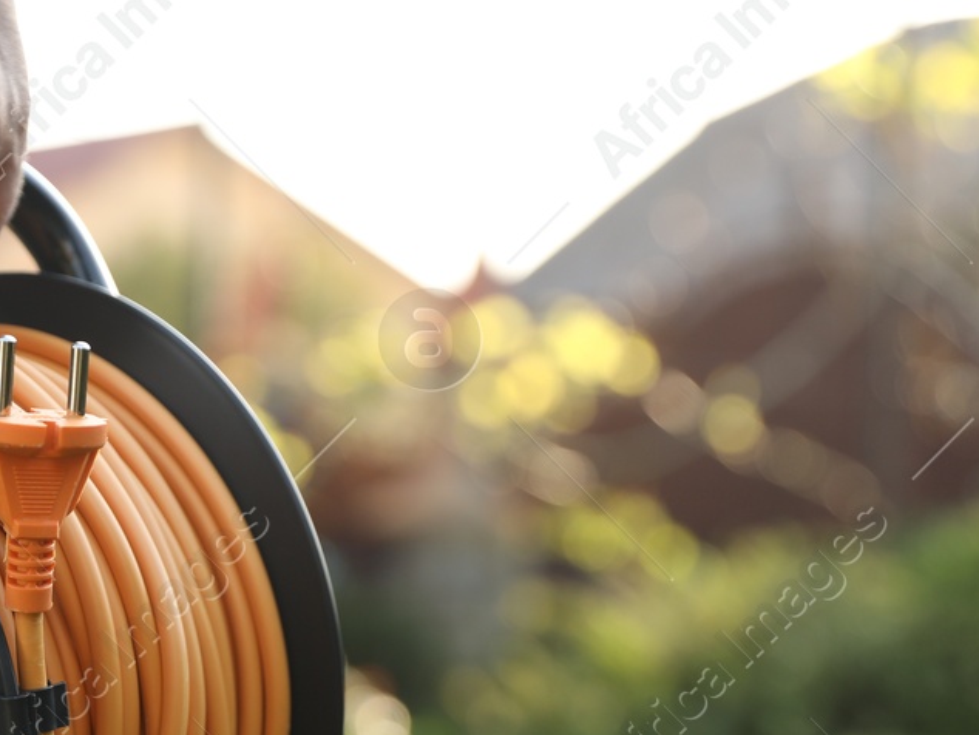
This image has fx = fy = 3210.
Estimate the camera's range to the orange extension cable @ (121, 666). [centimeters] The camera is 97.7 centimeters from the orange extension cable @ (121, 666).
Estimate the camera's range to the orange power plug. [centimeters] The camera is 93.5 centimeters from the orange power plug.
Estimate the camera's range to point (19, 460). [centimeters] The camera is 93.5 centimeters from point (19, 460).
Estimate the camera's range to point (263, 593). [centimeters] The camera is 106.1 centimeters from point (263, 593).
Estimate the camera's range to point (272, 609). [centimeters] The camera is 106.3 centimeters from point (272, 609).
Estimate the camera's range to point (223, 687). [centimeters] The camera is 103.2 centimeters from point (223, 687).
